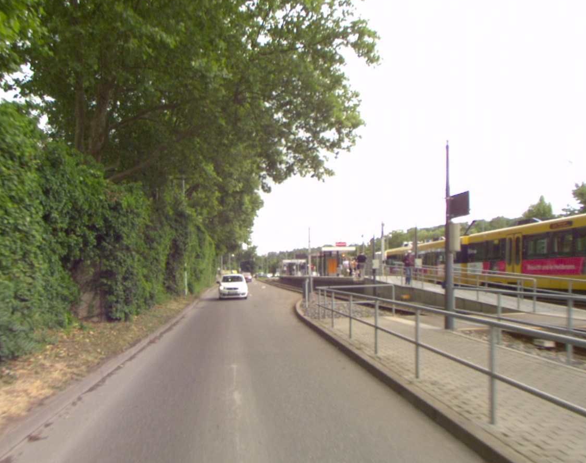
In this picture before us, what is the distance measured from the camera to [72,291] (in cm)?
1062

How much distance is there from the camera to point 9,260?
599cm

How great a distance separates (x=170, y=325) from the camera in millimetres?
14234

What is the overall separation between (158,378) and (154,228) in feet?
29.1

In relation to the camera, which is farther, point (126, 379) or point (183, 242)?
point (183, 242)

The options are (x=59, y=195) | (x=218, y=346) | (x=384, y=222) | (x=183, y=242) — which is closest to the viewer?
(x=59, y=195)

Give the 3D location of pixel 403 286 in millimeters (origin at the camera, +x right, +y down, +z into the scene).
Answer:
(5245, 2852, 24807)

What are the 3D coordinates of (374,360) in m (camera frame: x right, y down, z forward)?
(1.26, 2.15, 7.95)

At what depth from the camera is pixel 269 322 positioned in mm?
15559

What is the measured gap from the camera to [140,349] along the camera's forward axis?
976 centimetres

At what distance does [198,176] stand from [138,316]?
8.78 metres

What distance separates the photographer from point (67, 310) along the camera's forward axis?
10794 millimetres

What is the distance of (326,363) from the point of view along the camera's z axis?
8.44 metres

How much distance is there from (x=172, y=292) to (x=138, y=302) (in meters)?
10.2

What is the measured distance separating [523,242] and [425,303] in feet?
22.0

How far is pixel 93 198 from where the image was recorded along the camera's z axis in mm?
10629

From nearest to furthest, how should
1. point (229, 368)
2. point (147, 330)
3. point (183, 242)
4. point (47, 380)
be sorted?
point (47, 380), point (229, 368), point (147, 330), point (183, 242)

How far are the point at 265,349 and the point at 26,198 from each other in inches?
225

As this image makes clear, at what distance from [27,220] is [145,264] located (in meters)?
7.98

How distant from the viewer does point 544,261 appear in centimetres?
2299

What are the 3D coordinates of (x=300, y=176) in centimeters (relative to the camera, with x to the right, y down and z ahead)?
(5, -178, 1628)

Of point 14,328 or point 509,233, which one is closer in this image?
point 14,328

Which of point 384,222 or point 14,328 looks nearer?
point 14,328
